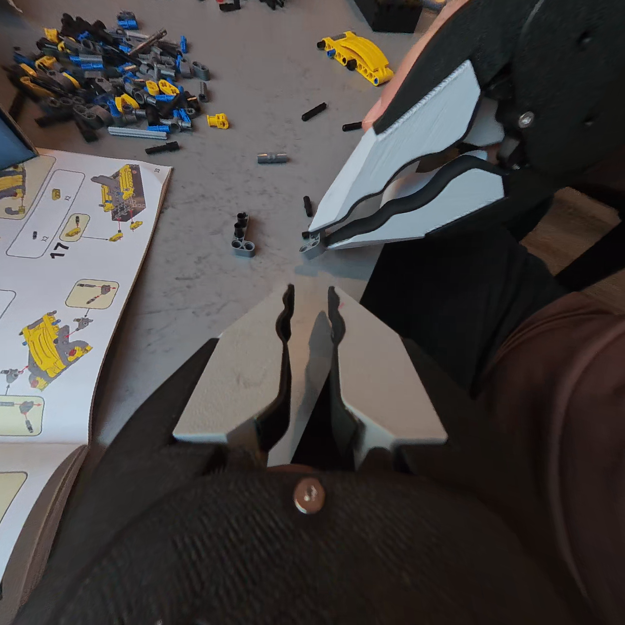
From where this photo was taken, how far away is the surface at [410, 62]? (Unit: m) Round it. That's 0.12 meters.
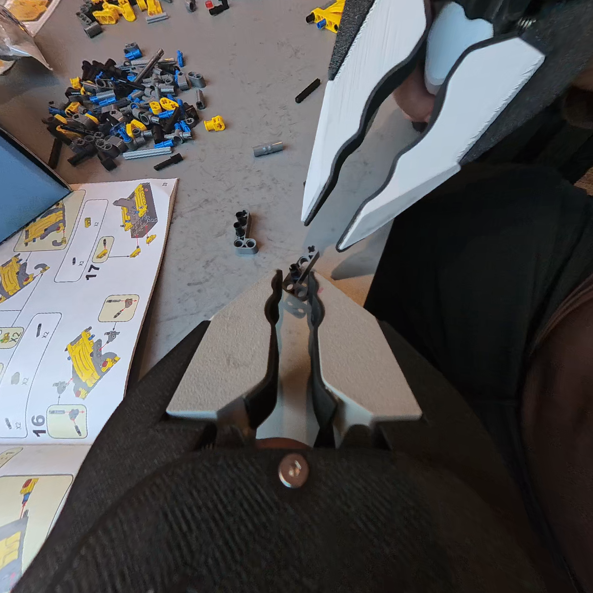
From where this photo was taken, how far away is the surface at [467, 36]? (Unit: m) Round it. That's 0.11 meters.
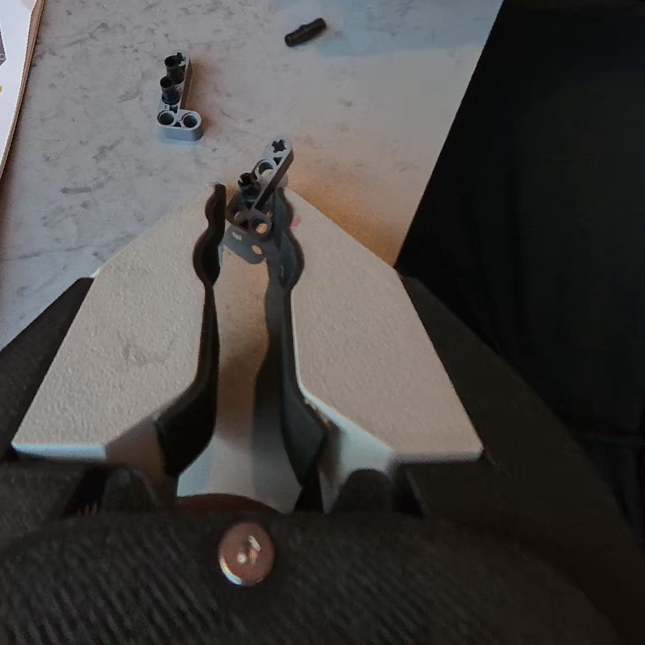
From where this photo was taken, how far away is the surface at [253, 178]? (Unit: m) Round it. That's 0.13 meters.
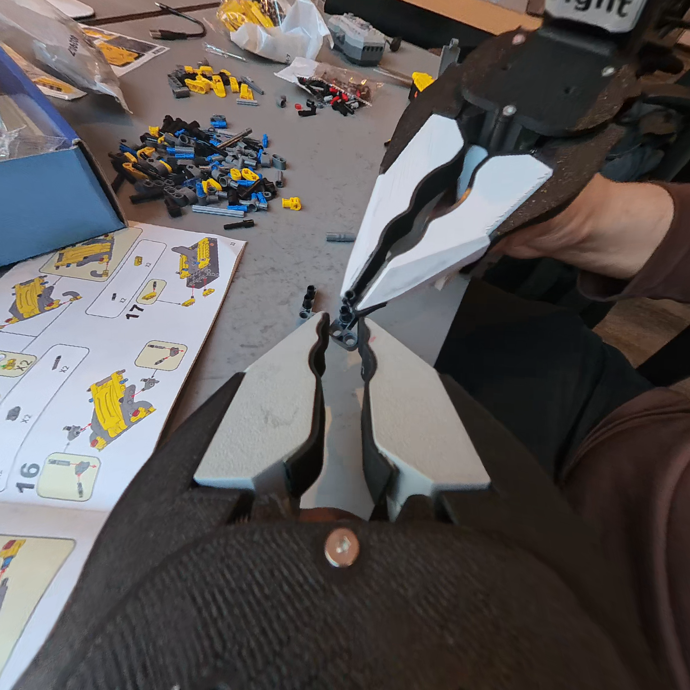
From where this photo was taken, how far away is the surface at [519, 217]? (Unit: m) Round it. That's 0.12 meters.
